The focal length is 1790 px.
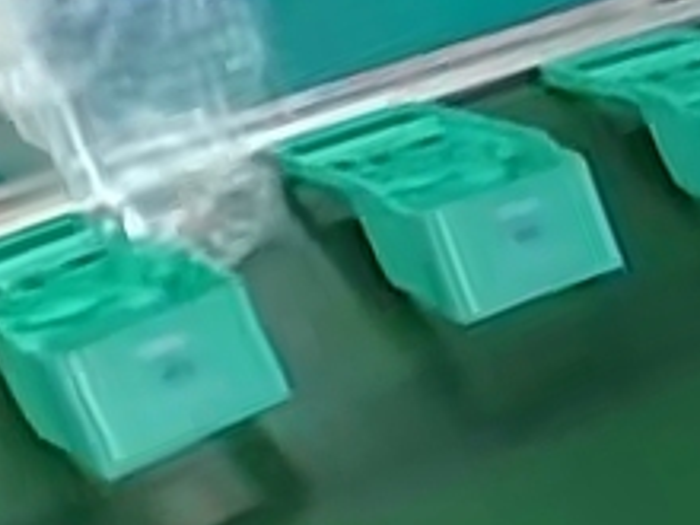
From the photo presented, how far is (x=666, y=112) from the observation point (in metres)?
0.794

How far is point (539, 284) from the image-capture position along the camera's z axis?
27.61 inches

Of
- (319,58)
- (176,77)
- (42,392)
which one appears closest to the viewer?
(42,392)

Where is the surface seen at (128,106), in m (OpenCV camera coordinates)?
(-0.095, -0.068, 0.792)

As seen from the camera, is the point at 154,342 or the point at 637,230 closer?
the point at 154,342

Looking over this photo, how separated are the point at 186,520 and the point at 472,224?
6.26 inches

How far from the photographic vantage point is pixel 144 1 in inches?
30.50

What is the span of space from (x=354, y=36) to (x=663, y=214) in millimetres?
514

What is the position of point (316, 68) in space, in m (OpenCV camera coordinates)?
(-0.023, -0.140, 1.299)

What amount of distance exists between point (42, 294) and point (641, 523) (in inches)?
11.46

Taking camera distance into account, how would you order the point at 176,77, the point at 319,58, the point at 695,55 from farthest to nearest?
the point at 319,58 > the point at 695,55 > the point at 176,77

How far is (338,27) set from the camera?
1.292 m

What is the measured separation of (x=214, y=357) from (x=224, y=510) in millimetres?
73

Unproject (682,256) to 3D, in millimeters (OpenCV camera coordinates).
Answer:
(155, -3, 826)

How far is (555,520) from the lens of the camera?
2.631 feet

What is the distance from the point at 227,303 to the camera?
0.684 meters

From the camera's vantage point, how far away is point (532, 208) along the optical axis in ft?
2.328

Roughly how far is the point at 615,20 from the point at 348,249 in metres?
0.299

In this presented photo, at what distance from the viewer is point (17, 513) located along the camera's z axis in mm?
689

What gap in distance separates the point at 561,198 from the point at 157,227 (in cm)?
16.0

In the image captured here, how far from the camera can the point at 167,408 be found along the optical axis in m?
0.644

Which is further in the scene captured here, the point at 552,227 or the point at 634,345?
the point at 634,345

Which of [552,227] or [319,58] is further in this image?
[319,58]
